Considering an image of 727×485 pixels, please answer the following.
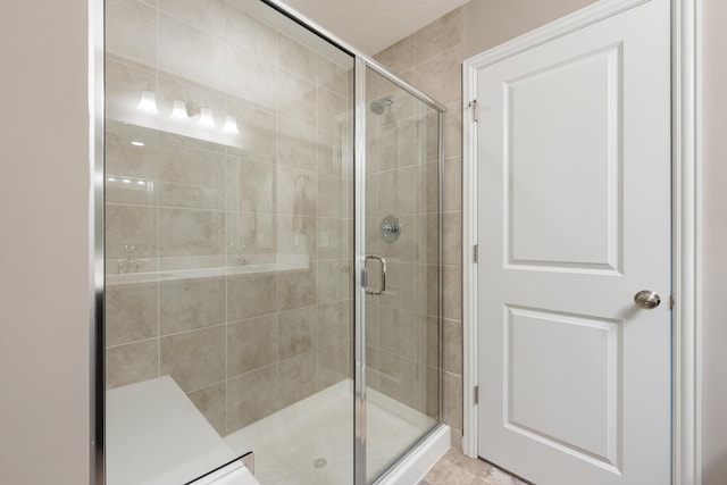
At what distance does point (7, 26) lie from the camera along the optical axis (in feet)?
0.90

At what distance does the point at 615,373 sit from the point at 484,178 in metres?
1.01

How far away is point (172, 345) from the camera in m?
1.22

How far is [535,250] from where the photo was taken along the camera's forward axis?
1438 millimetres

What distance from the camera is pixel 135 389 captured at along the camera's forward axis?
1.06m

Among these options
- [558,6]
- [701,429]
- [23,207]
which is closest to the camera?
[23,207]

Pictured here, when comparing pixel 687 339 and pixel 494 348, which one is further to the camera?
pixel 494 348

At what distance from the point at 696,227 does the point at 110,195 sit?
6.23 ft

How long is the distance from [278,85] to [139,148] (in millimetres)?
622

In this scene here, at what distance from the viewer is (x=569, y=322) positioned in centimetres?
135

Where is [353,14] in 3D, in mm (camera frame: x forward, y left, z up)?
(1748, 55, 1302)

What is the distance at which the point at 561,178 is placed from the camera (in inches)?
53.4

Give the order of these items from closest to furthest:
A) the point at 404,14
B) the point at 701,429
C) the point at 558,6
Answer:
1. the point at 701,429
2. the point at 558,6
3. the point at 404,14

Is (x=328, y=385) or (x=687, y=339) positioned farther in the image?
(x=328, y=385)

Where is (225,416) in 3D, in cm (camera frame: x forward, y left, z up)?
(129, 58, -73)

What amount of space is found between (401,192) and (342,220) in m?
0.42

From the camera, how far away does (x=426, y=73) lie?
183cm

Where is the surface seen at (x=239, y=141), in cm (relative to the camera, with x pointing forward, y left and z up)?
(125, 51, 41)

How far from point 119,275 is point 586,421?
1886 millimetres

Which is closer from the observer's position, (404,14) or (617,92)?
(617,92)

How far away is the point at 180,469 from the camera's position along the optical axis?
2.85 feet

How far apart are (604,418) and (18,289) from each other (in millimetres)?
1772

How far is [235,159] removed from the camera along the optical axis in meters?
1.24
